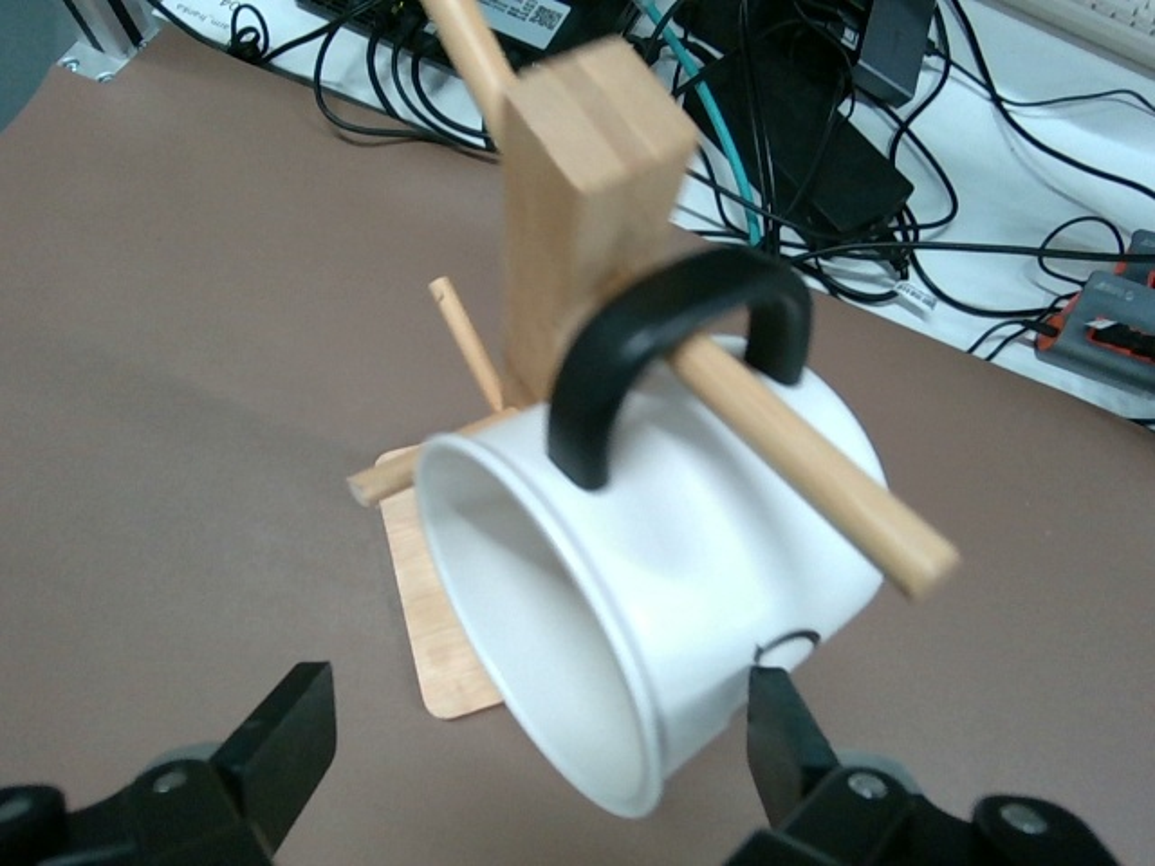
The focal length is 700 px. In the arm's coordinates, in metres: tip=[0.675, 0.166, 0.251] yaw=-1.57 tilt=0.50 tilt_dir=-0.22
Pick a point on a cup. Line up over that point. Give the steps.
Cup: pixel (619, 608)
Where the gripper would land: (532, 710)
Offset right in the image: about 0.012 m
Offset up in the image: about 0.015 m
Image right, in the arm's axes = (cos(yaw), sin(yaw)) = (cos(-1.57), sin(-1.57)) = (0.001, -1.000)
Image up, in the arm's axes = (-sin(yaw), cos(yaw)) = (1.000, 0.001)
Move = offset right * image right + offset up * image up = 0.012 * (0.001, -1.000) + 0.015 * (1.000, 0.001) = (0.015, -0.012) m
Target = tip + move = (0.675, 0.166) + (0.015, -0.012) = (0.690, 0.154) m
Distance to move = sqrt(0.015^2 + (-0.012)^2) = 0.019 m
Lined up already (within 0.02 m)? 0.019 < 0.02, so yes
